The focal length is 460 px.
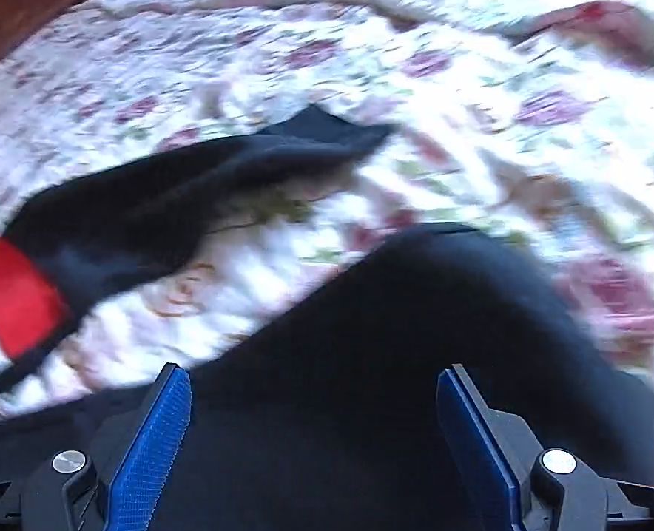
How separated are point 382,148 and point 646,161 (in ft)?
0.644

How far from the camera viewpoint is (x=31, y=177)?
0.511 m

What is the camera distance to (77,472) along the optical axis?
6.6 centimetres

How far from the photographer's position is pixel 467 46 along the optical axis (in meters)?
0.412

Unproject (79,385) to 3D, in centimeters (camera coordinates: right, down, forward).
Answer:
(-16.0, 7.9, 25.8)

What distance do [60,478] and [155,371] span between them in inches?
7.75

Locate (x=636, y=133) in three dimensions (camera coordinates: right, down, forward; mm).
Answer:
(224, -94, 265)

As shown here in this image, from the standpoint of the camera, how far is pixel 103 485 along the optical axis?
0.068 m

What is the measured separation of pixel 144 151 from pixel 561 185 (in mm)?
411

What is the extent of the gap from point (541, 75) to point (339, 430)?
340 mm

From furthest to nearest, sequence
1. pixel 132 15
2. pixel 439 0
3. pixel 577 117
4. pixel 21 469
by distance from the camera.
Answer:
pixel 132 15 > pixel 439 0 > pixel 577 117 > pixel 21 469

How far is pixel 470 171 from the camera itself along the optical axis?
299 mm

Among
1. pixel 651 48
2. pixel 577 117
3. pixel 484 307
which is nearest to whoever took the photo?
pixel 484 307

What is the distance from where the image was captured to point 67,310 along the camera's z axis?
0.294 meters

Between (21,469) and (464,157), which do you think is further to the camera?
(464,157)

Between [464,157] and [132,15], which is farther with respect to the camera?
[132,15]

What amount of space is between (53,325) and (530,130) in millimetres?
377

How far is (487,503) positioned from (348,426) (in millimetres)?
123

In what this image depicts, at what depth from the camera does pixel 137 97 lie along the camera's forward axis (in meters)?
0.586

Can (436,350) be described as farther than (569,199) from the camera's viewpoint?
No

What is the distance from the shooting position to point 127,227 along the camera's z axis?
0.330 metres

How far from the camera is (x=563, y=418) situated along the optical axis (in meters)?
0.149

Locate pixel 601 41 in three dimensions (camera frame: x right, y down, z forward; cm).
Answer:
(27.6, -22.2, 35.5)
